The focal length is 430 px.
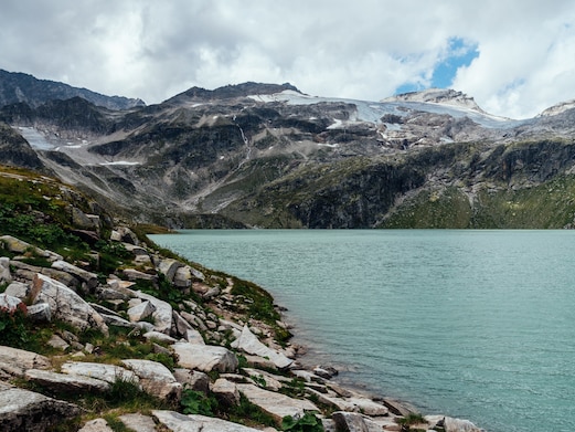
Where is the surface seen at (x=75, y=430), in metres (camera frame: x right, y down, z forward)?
(-4.81, 4.86, 9.60)

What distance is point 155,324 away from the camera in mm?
19962

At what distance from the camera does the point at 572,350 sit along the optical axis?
32964mm

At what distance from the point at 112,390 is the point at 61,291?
621 cm

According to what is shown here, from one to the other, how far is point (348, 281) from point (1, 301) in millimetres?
58549

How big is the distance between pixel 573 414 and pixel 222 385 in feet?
62.8

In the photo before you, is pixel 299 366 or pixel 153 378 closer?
pixel 153 378

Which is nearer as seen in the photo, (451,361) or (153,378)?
(153,378)

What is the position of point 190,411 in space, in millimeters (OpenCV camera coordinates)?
(-2704, 5436, 11868)

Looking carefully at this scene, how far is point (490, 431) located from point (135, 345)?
1690cm

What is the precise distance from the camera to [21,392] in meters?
9.56

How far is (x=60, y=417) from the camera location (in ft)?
31.9

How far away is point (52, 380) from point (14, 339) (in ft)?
10.2

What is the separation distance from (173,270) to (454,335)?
24.0m

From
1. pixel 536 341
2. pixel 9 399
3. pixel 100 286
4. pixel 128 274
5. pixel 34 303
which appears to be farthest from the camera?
pixel 536 341

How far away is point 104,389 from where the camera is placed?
11.3m

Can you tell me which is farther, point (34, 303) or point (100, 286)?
point (100, 286)

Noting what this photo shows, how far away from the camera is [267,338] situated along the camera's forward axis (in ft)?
109

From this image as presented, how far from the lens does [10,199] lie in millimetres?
27702

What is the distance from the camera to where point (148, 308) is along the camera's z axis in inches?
812

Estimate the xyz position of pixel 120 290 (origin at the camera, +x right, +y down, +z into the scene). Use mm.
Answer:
(-9000, 3998, 22927)

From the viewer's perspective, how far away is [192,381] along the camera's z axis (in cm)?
1370

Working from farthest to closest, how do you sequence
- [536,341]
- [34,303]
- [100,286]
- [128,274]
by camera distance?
[536,341], [128,274], [100,286], [34,303]
